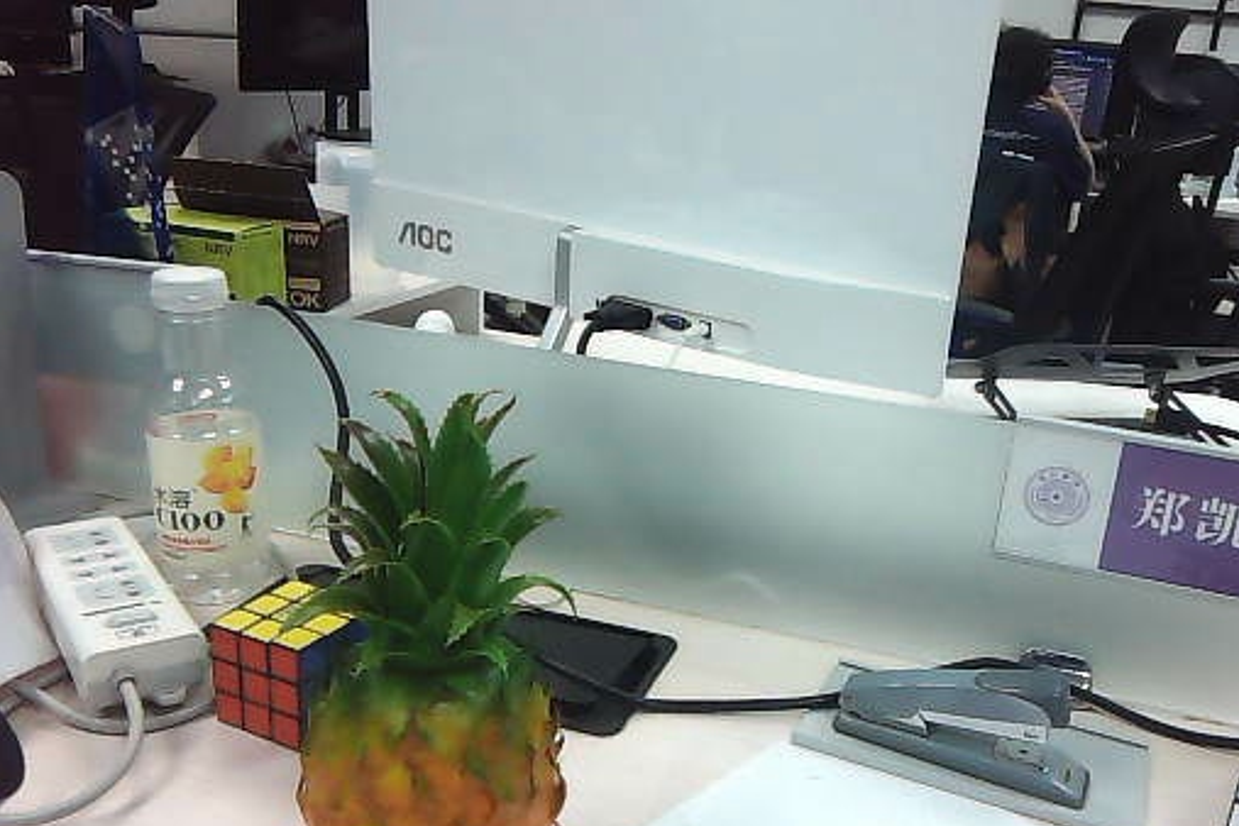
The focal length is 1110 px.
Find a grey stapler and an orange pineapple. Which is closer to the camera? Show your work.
Grey stapler: pixel (976, 722), depth ≈ 57.7 cm
Orange pineapple: pixel (433, 739), depth ≈ 39.8 cm
Comparison: 39.8 < 57.7
Answer: orange pineapple
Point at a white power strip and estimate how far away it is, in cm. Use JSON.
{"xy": [118, 621], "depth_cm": 57.8}
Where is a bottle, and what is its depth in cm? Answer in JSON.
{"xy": [206, 441], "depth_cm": 66.0}
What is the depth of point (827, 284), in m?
0.775
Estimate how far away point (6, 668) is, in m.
0.552
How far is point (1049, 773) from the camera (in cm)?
57.3
